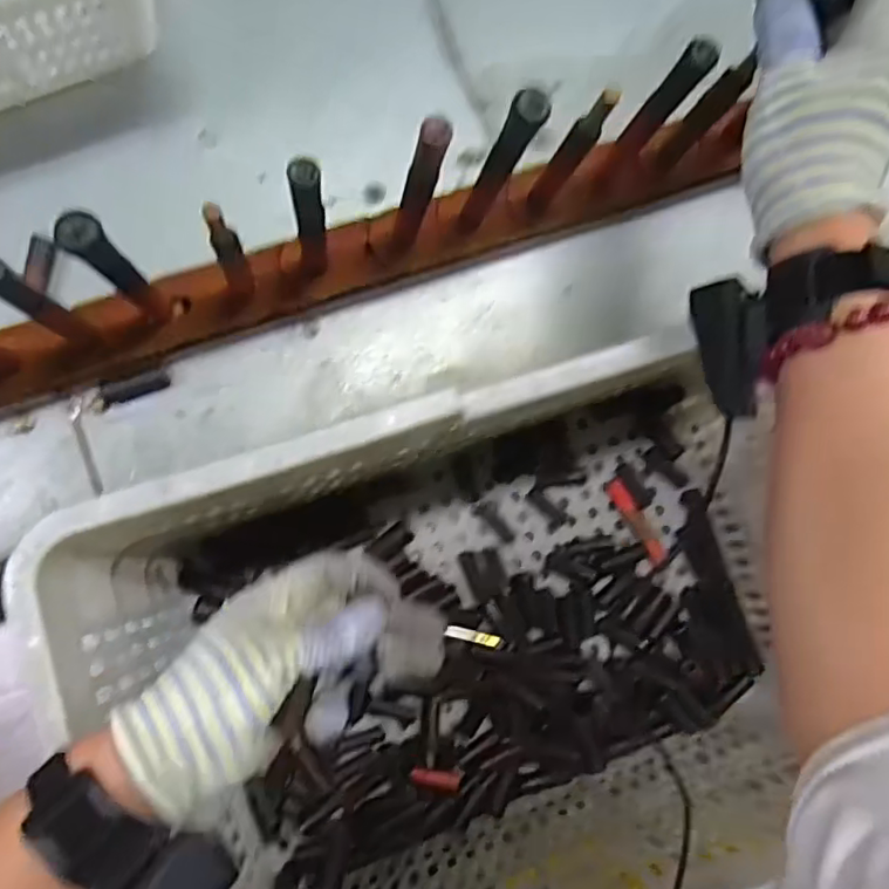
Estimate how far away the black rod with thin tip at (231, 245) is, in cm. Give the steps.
Opposite edges: (210, 201), (245, 298)
True span ≈ 6.0 cm
Span in pixels = √((245 - 210)² + (298 - 201)²) = 103 px
Focal length ≈ 720 px
Distance = focal length · true span / span in pixels = 720 · 6.0 / 103 = 41.9 cm
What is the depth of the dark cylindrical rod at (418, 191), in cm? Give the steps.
Opposite edges: (441, 115), (402, 250)
True span ≈ 8.3 cm
Span in pixels = √((441 - 402)² + (250 - 115)²) = 141 px
Distance = focal length · true span / span in pixels = 720 · 8.3 / 141 = 42.4 cm
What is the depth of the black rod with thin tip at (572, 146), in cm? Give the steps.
Opposite edges: (614, 90), (528, 217)
True span ≈ 9.4 cm
Span in pixels = √((614 - 528)² + (217 - 90)²) = 153 px
Distance = focal length · true span / span in pixels = 720 · 9.4 / 153 = 44.2 cm
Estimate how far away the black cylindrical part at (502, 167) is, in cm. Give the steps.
Opposite edges: (538, 87), (470, 233)
True span ≈ 9.7 cm
Span in pixels = √((538 - 470)² + (233 - 87)²) = 161 px
Distance = focal length · true span / span in pixels = 720 · 9.7 / 161 = 43.4 cm
